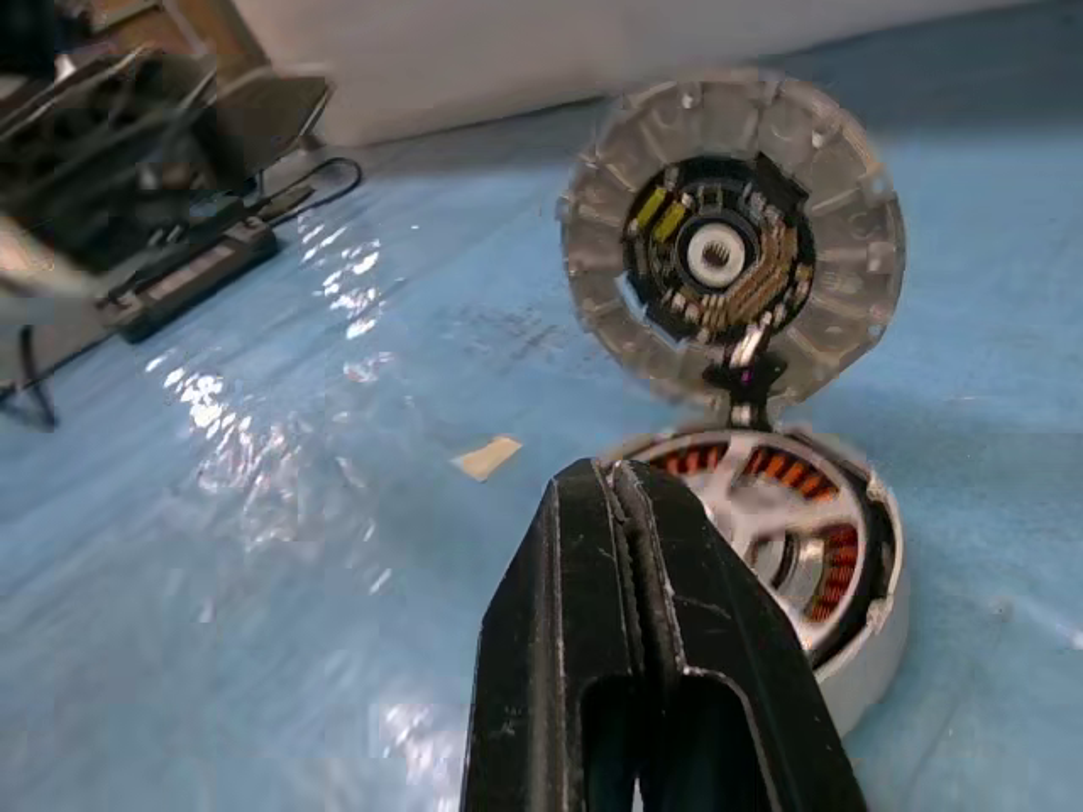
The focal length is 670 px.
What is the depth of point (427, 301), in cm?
45.3
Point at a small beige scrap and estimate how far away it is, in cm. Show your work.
Location: (479, 464)
Endpoints: (466, 473), (506, 436)
Apparent span = √((506 − 466)² + (473 − 436)²) = 54 px
Actual span ≈ 2.4 cm
Depth = focal length × actual span ÷ apparent span = 670 × 2.4 ÷ 54 = 29.8 cm
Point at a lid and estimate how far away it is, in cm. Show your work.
Location: (731, 215)
Endpoints: (569, 274), (899, 210)
Apparent span = √((899 − 569)² + (274 − 210)²) = 336 px
Actual span ≈ 8.8 cm
Depth = focal length × actual span ÷ apparent span = 670 × 8.8 ÷ 336 = 17.5 cm
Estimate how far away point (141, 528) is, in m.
0.351
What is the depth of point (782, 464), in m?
0.176
